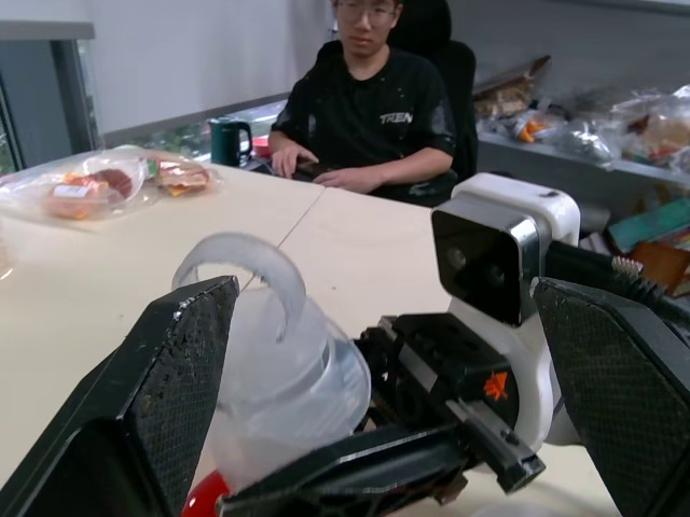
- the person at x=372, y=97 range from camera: 1.09 m
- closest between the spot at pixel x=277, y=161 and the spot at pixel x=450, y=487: The spot at pixel x=450, y=487
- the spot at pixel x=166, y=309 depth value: 0.08 m
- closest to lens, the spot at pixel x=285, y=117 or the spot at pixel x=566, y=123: The spot at pixel x=285, y=117
